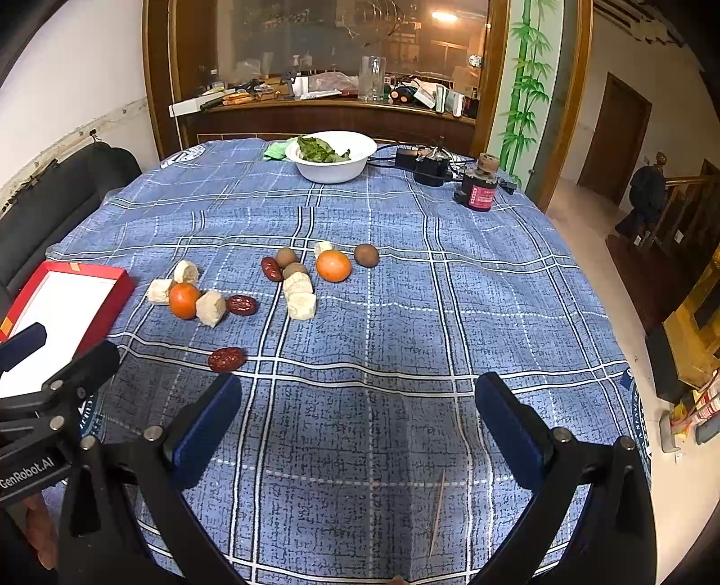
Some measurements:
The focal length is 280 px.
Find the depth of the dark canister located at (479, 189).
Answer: 0.239 meters
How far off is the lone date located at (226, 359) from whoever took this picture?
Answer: 0.129 meters
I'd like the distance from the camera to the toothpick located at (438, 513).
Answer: 0.088 meters
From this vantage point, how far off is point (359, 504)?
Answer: 0.093 meters
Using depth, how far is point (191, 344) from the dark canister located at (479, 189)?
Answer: 0.275 meters
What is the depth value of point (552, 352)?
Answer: 0.142 meters
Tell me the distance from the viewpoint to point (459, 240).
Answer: 0.214 meters
